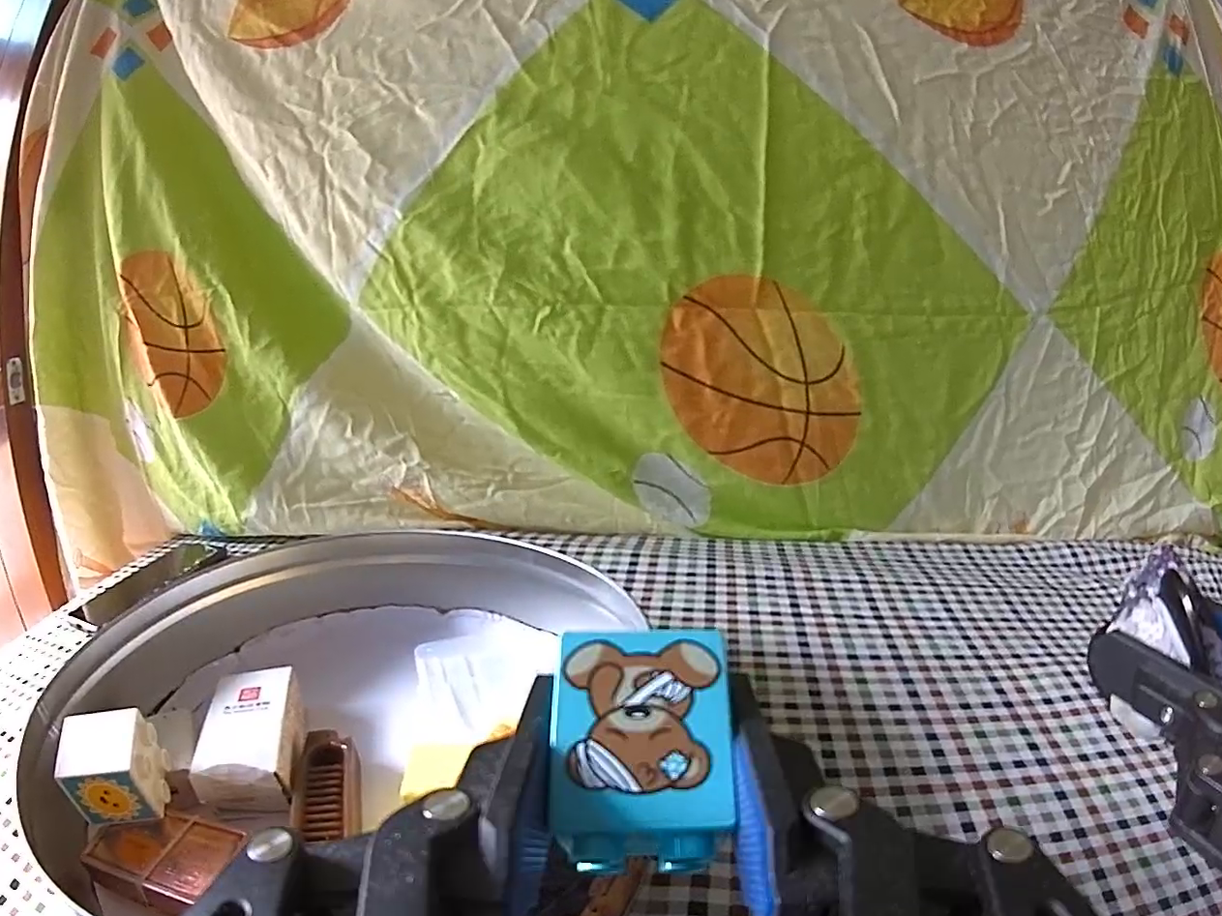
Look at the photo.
> How far off is the blue bear block at (x=642, y=704) from whoever took this picture, in metres?
0.100
> How far off is the brown comb from whoever took this picture, in metres?
0.186
> How wide must the gripper open to fit around the blue bear block at (x=642, y=704), in metres?
0.031
